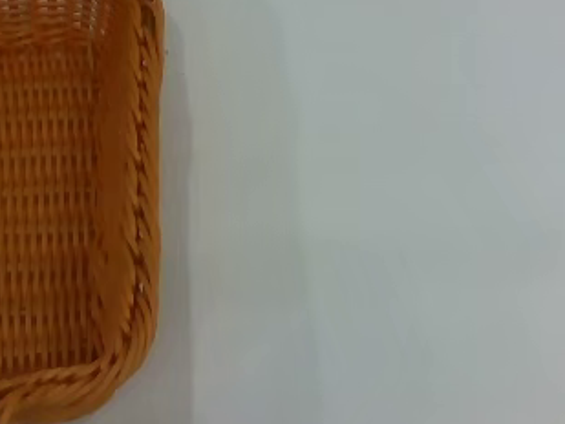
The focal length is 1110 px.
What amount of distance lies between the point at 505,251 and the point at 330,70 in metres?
0.144

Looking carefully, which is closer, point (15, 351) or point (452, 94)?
point (15, 351)

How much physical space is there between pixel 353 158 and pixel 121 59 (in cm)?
13.1

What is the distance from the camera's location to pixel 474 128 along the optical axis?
1.951ft

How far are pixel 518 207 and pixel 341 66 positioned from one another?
127 mm

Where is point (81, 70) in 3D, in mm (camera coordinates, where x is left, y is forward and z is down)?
(112, 615, -79)

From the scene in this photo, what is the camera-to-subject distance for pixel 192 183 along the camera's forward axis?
576 millimetres

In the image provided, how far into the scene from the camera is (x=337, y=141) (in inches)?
23.25

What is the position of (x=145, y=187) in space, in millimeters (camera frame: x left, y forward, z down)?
(59, 478, -11)

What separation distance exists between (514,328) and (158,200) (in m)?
0.179

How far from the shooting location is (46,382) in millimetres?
410

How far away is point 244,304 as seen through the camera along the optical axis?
53.6cm

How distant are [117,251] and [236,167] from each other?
0.408 ft

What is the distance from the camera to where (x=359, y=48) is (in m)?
0.628

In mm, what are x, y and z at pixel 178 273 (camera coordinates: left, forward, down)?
(51, 545, 30)

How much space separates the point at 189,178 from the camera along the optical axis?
578 millimetres

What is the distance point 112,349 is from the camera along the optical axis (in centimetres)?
42.4

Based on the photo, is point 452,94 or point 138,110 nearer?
point 138,110

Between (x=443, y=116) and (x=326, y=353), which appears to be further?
(x=443, y=116)

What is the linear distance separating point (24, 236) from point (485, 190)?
233 millimetres

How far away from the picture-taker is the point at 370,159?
583 millimetres
